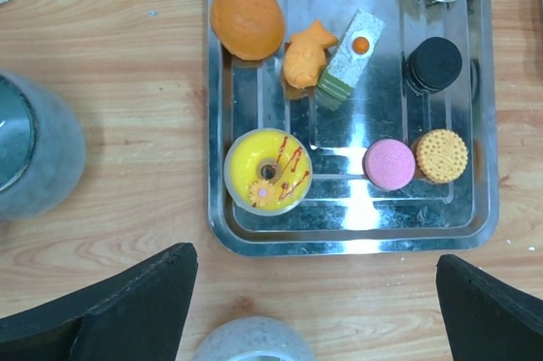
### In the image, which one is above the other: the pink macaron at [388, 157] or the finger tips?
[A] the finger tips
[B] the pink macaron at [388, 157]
B

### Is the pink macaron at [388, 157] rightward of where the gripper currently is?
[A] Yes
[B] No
A

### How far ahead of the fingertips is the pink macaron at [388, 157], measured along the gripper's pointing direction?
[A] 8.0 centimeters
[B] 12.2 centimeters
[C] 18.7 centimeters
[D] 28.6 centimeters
C

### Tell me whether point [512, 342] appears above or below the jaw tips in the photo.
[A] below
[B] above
A

